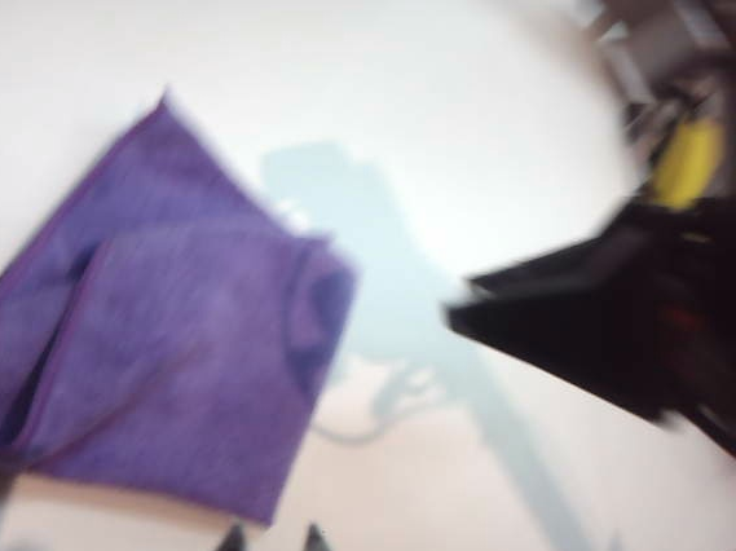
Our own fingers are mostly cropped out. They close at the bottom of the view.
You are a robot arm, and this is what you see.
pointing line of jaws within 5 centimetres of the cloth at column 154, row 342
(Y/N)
N
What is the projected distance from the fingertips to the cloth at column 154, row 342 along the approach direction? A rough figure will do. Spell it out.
Fourteen centimetres
